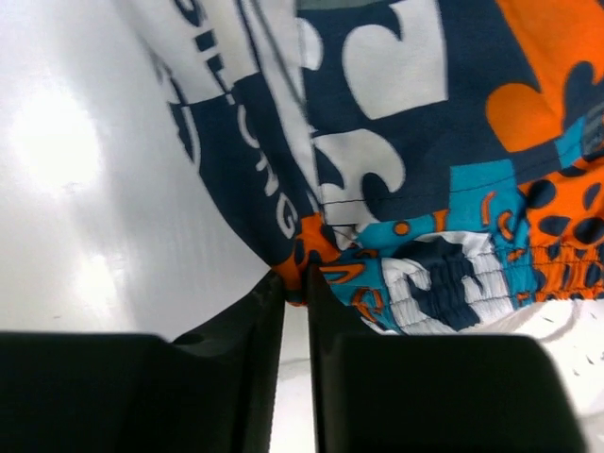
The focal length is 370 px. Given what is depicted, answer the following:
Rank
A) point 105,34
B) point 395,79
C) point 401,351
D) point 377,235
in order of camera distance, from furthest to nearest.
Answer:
point 377,235 → point 395,79 → point 105,34 → point 401,351

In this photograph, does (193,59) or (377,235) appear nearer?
(193,59)

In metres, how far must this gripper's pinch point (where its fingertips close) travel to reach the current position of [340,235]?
0.026

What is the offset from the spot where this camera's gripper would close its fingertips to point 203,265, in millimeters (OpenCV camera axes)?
(-40, -2, 15)

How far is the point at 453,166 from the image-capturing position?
0.485 ft

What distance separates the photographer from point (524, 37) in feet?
0.417

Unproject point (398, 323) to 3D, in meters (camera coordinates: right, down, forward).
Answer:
(0.043, 0.045, 0.170)

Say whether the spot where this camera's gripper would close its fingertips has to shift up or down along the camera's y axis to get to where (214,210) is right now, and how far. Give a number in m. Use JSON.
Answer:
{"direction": "up", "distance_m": 0.026}

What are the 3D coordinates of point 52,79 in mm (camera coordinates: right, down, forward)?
(-79, -46, 114)

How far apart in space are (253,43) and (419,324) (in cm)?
13.8

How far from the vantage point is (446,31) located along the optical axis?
12.4cm

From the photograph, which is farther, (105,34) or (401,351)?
(105,34)

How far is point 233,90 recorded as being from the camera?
0.124 meters

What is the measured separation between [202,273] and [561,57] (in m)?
0.166

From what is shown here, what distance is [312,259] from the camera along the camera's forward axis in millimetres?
154

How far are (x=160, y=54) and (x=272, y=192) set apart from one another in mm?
59

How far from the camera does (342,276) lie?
6.29 inches

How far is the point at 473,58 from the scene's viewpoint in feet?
0.424

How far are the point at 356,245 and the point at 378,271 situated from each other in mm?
16

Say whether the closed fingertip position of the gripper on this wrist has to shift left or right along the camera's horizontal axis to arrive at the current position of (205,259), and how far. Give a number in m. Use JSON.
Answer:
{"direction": "left", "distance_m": 0.038}

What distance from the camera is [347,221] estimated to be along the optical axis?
0.153 metres

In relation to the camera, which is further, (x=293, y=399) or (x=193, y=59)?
(x=293, y=399)

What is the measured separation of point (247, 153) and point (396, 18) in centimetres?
6.8

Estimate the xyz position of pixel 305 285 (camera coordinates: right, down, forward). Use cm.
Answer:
(0.0, 2.4, 15.2)

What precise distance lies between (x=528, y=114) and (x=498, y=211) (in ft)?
0.140

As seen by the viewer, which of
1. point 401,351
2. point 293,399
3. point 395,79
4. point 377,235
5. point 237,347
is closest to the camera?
point 401,351

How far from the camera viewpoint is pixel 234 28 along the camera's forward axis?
116 millimetres
